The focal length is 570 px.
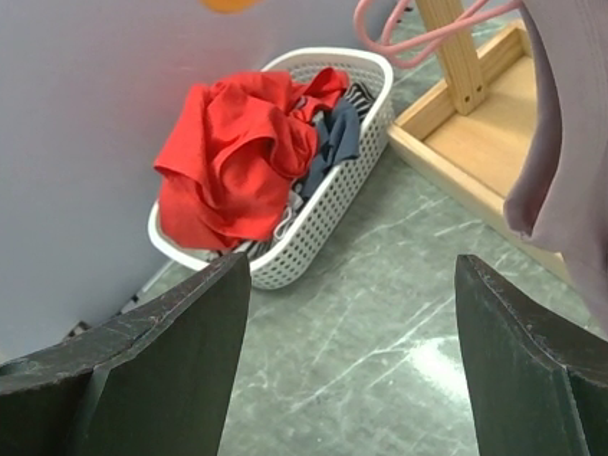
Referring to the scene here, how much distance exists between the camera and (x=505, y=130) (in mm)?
666

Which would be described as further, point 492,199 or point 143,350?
point 492,199

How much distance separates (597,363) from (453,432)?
477 millimetres

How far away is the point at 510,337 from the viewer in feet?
0.29

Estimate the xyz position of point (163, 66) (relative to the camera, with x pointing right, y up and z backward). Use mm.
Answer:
(-183, 212, -752)

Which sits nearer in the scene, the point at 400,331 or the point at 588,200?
the point at 588,200

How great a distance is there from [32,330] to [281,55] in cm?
51.4

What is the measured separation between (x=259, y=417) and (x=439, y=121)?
0.41m

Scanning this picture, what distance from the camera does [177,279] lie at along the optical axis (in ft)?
2.68

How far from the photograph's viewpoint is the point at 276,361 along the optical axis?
647mm

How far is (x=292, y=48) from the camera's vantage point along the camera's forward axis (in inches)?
33.82

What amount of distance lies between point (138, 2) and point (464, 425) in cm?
60.4

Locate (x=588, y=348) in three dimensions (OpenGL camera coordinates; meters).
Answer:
(0.042, -0.018, -0.080)

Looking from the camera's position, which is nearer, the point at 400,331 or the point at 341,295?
the point at 400,331

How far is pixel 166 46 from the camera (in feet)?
2.44

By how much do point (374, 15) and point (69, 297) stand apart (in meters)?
0.64

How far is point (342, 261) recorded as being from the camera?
681 mm

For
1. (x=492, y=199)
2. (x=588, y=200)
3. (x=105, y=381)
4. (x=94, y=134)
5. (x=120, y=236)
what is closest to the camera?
(x=105, y=381)

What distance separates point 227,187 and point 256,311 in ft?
0.56

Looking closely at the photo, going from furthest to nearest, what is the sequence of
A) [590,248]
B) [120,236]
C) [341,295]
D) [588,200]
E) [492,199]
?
1. [120,236]
2. [341,295]
3. [492,199]
4. [590,248]
5. [588,200]

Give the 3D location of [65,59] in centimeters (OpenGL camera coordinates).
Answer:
(-27.6, 19.7, -67.8)

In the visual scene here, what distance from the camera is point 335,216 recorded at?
0.69 metres

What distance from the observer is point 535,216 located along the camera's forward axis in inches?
13.27
